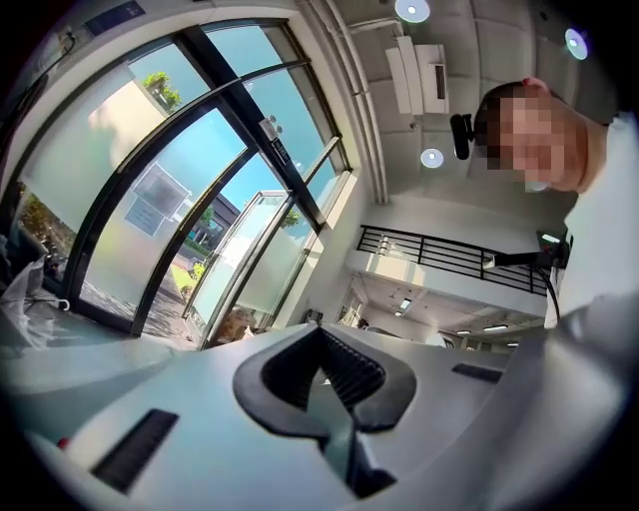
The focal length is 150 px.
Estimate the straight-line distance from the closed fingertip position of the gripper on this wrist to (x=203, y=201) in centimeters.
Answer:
166.3

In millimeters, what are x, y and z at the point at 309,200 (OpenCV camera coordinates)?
(-118, -875, 2376)

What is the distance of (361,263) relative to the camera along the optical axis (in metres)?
3.506

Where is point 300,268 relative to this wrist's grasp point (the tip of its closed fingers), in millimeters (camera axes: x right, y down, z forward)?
(-299, 223, 2566)

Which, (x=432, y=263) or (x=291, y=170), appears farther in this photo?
(x=432, y=263)

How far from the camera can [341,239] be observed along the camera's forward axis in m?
3.196

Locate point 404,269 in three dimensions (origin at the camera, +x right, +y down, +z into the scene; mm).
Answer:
(1958, 363, 3043)

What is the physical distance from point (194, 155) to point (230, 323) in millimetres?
2117

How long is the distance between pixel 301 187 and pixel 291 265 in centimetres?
130.7

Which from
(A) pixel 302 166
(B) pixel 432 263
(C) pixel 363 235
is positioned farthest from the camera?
(C) pixel 363 235

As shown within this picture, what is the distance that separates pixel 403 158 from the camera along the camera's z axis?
11.535ft

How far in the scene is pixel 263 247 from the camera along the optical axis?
1936mm

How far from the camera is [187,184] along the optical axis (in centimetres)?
106.8

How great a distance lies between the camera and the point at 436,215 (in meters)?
3.325

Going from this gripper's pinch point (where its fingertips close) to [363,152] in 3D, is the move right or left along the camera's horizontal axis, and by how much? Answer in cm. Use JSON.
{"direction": "right", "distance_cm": 111.0}

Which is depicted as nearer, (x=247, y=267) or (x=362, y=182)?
(x=247, y=267)

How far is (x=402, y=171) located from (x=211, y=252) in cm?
518.3

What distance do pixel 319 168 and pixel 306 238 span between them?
128.1 centimetres

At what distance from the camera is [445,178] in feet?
10.953

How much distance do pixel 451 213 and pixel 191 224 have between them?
5246 millimetres

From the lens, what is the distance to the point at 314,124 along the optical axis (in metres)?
2.270

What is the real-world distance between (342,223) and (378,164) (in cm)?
186.8

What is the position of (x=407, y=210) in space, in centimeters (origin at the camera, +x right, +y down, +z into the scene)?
(255.4, -121.7, 374.4)

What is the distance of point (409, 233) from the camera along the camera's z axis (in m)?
3.427

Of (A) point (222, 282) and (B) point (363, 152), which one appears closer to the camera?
(A) point (222, 282)

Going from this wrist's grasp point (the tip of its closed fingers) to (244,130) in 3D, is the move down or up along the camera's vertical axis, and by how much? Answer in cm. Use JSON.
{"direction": "up", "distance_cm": 143.8}

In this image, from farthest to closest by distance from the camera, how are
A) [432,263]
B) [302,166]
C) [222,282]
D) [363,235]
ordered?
1. [363,235]
2. [432,263]
3. [302,166]
4. [222,282]
